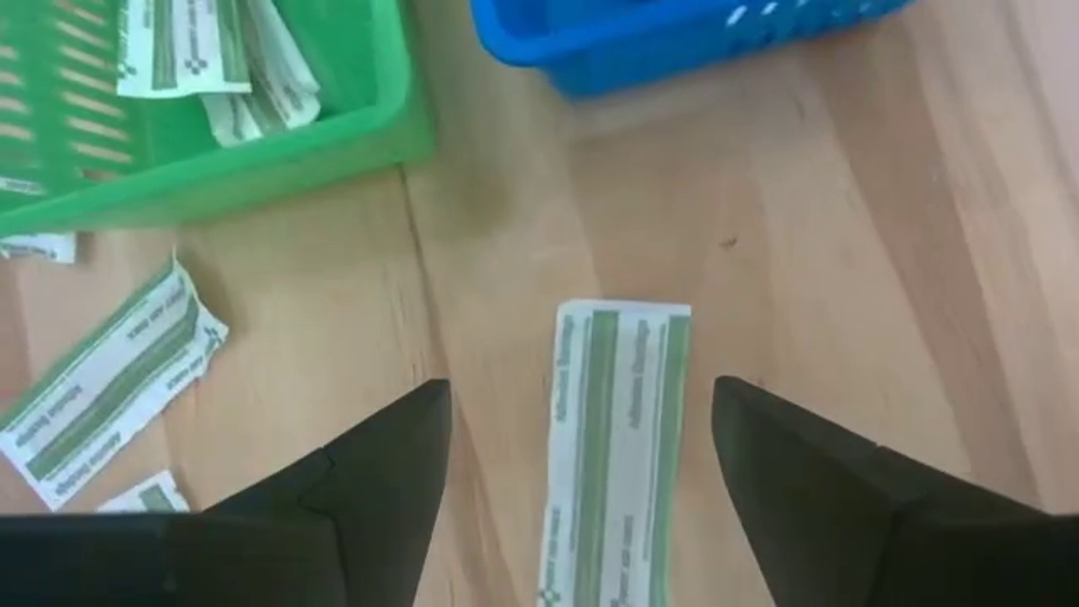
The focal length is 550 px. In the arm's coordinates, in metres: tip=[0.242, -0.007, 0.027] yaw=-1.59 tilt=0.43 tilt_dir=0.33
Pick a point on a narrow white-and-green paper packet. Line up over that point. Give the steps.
Narrow white-and-green paper packet: at (617, 442)
Going straight down, the gripper lands at: (600, 382)
Error right in the picture ≈ 0.004 m
Error up in the picture ≈ -0.016 m
Picture right, in the arm's axes = (cos(yaw), sin(yaw)) = (cos(-1.59), sin(-1.59)) = (-0.019, -1.000)
Picture up, in the arm's axes = (-sin(yaw), cos(yaw)) = (1.000, -0.019)
Move = error right × picture right + error up × picture up = 0.004 × (-0.019, -1.000) + (-0.016) × (1.000, -0.019) = (-0.016, -0.004) m
New position = tip + move = (0.242, -0.007) + (-0.016, -0.004) = (0.226, -0.011) m
Length of the move = √((-0.016)² + (-0.004)²) = 0.016 m
Already lined up (within 0.02 m)? 0.016 < 0.02, so yes
